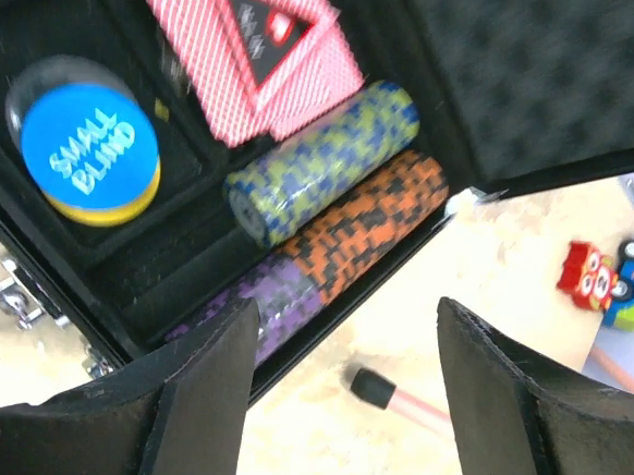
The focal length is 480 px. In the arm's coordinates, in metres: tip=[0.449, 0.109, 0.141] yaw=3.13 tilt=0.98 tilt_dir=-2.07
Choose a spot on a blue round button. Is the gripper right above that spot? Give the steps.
Blue round button: at (89, 146)
Where the gripper would land: (211, 303)
Error right in the picture ~ -0.061 m
Error up in the picture ~ 0.070 m
Picture right, in the arm's axes = (cos(yaw), sin(yaw)) = (cos(3.13), sin(3.13)) = (-1.000, 0.012)
Picture up, in the arm's axes = (-sin(yaw), cos(yaw)) = (-0.012, -1.000)
Move = error right * picture right + error up * picture up = -0.061 * (-1.000, 0.012) + 0.070 * (-0.012, -1.000) = (0.060, -0.071) m
New position = tip + move = (0.449, 0.109) + (0.060, -0.071) = (0.509, 0.038) m
Length of the move = sqrt(0.060**2 + (-0.071)**2) = 0.093 m
Lined up (within 0.02 m)? 0.093 >= 0.02, so no
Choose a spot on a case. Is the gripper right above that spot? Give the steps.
Case: at (577, 82)
Where the gripper would land: (211, 303)
Error right in the picture ~ 0.156 m
Error up in the picture ~ 0.117 m
Picture right, in the arm's axes = (cos(yaw), sin(yaw)) = (cos(3.13), sin(3.13)) = (-1.000, 0.012)
Picture up, in the arm's axes = (-sin(yaw), cos(yaw)) = (-0.012, -1.000)
Move = error right * picture right + error up * picture up = 0.156 * (-1.000, 0.012) + 0.117 * (-0.012, -1.000) = (-0.157, -0.115) m
New position = tip + move = (0.449, 0.109) + (-0.157, -0.115) = (0.292, -0.006) m
Length of the move = sqrt((-0.157)**2 + (-0.115)**2) = 0.195 m
Lined up (within 0.02 m)? 0.195 >= 0.02, so no
